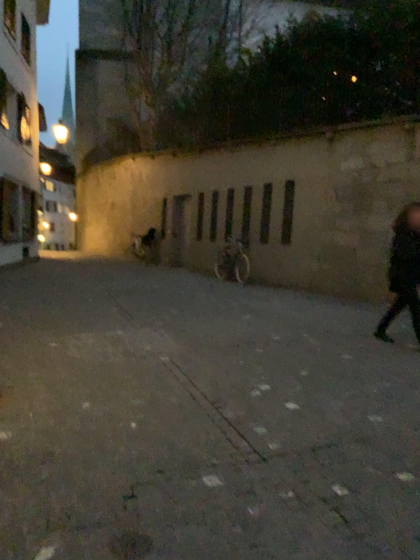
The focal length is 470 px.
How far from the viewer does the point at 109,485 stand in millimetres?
2443

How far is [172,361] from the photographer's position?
467cm

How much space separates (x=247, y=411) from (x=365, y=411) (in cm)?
90

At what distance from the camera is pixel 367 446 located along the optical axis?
299 centimetres

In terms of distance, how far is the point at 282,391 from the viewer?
391 cm

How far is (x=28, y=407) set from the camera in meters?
3.43

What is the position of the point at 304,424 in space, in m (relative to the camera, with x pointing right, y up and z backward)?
(0.67, -1.06, -3.30)

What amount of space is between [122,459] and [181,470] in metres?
0.36

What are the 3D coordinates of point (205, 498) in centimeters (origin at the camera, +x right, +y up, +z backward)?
(-2, -114, -237)

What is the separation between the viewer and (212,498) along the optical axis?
93.5 inches

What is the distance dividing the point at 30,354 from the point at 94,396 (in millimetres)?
1366

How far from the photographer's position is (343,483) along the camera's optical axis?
2.57 m

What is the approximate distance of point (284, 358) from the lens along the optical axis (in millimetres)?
4773

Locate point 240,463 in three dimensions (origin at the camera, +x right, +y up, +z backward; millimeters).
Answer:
(186, -1119, -2750)

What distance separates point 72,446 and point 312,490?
144cm

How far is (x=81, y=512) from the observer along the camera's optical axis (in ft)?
7.23
